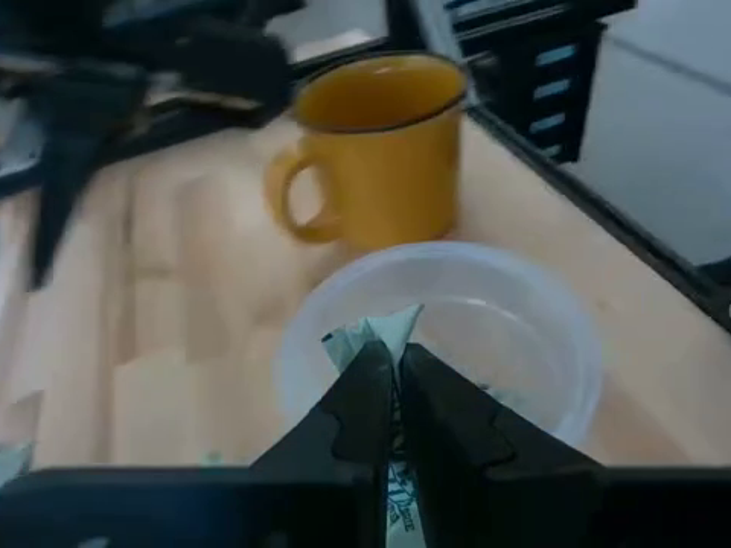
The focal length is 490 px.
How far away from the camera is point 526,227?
33.0cm

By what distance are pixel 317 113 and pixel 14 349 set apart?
0.830 ft

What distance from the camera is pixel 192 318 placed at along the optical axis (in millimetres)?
314

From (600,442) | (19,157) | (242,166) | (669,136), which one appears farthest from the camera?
(669,136)

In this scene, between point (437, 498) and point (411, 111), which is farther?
point (411, 111)

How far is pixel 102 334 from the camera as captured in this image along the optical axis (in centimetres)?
31.5

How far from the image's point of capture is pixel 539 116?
614 mm

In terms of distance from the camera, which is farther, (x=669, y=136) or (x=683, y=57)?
(x=683, y=57)

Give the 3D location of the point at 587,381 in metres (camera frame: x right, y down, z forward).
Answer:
(0.067, 0.032, 0.150)

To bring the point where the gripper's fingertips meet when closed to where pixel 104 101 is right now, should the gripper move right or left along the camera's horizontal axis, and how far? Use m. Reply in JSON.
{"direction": "left", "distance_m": 0.094}

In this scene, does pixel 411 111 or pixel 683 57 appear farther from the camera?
pixel 683 57

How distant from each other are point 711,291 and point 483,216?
0.14 m

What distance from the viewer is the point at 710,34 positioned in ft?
6.95

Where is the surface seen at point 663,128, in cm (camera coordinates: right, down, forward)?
(109.1, -53.4, 183.6)

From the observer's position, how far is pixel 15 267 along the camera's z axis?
1.252 feet

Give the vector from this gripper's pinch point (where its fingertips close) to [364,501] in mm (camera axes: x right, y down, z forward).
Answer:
(-7, -3, -73)

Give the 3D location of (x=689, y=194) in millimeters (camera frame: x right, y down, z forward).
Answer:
(1005, -249, 1557)

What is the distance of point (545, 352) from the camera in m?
0.19

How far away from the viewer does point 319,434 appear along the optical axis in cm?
6.5

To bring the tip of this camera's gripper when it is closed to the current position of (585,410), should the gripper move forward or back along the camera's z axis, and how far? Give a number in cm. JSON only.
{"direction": "forward", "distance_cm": 3.4}

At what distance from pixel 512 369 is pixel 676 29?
2.67 meters

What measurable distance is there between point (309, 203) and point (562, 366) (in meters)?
0.25

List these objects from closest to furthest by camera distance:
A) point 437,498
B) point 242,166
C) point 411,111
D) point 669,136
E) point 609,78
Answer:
1. point 437,498
2. point 411,111
3. point 242,166
4. point 669,136
5. point 609,78

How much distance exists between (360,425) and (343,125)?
29.5 centimetres

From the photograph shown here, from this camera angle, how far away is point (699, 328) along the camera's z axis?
256mm

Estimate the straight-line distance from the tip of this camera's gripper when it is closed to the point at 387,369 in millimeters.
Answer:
18

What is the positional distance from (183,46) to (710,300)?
0.28 m
